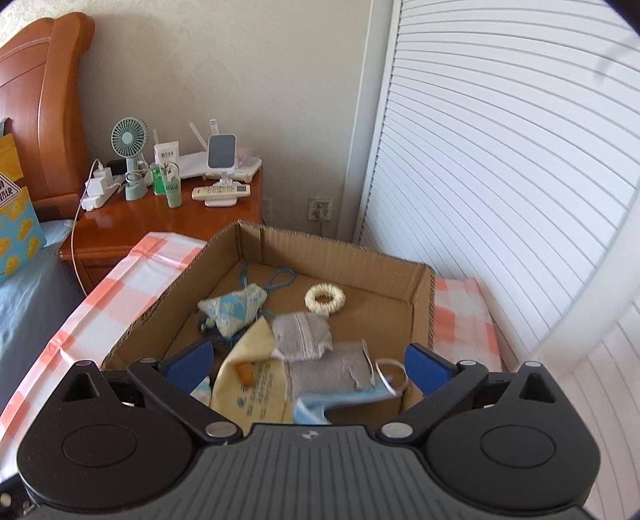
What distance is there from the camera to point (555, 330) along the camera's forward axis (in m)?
0.231

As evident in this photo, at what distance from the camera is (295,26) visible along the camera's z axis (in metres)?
0.603

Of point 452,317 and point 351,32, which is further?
point 351,32

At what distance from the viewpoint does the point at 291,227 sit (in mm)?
1062

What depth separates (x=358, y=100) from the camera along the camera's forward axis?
763 millimetres

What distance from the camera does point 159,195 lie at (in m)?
0.678

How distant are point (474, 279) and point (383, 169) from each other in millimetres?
474

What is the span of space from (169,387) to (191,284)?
256mm

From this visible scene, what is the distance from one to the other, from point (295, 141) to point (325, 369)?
0.768m

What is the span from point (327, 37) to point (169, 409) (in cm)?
90.1

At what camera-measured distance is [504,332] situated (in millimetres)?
360

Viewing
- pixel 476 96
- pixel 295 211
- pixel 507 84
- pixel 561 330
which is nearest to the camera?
pixel 561 330

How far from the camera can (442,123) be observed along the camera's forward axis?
48.4cm

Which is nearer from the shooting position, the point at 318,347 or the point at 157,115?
the point at 318,347

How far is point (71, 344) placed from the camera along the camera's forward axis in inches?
11.06

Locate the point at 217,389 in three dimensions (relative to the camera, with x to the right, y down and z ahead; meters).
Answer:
(-0.080, 0.099, 0.236)

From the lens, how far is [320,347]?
10.33 inches

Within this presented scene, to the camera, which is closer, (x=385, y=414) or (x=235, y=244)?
(x=385, y=414)

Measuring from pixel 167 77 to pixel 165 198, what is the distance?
37.3 cm

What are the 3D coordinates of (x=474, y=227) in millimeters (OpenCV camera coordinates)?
(269, -77, 430)

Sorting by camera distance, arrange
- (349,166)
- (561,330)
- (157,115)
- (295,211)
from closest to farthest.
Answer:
(561,330)
(157,115)
(349,166)
(295,211)

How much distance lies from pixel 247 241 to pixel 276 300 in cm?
9.0

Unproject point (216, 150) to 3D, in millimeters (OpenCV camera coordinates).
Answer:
(-212, -281, 613)
